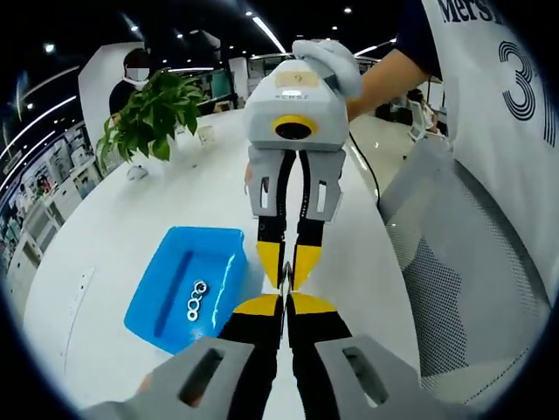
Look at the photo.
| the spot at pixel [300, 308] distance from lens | 8.9 cm |
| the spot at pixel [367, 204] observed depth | 33.7 cm |
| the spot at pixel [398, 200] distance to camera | 29.7 cm |
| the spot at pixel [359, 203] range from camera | 34.0 cm |
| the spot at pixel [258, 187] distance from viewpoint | 15.8 cm |
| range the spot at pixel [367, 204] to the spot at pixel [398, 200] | 6.5 cm |
